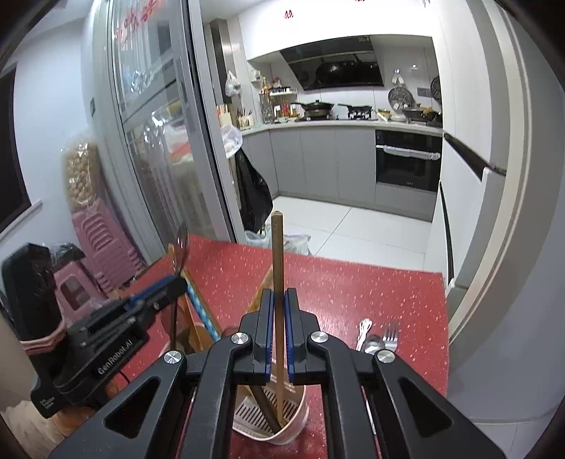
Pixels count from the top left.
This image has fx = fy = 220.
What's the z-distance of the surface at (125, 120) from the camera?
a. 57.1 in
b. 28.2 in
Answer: b.
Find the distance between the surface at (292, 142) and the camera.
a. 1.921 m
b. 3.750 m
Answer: a.
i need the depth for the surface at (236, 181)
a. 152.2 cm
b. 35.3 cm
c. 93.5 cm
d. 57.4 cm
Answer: c.
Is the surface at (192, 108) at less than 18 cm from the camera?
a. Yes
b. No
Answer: b.
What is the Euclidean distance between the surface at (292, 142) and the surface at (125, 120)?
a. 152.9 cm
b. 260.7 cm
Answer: a.
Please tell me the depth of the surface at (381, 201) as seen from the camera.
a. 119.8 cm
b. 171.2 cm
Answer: b.
